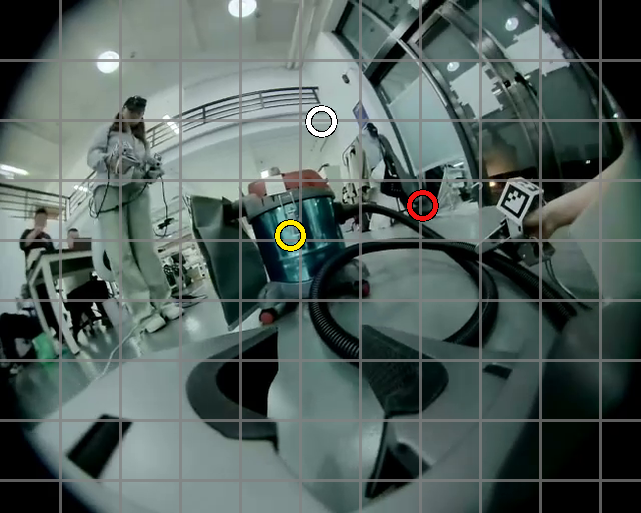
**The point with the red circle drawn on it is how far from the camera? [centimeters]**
171 cm

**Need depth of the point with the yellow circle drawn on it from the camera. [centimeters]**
41 cm

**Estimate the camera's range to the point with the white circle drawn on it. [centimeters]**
261 cm

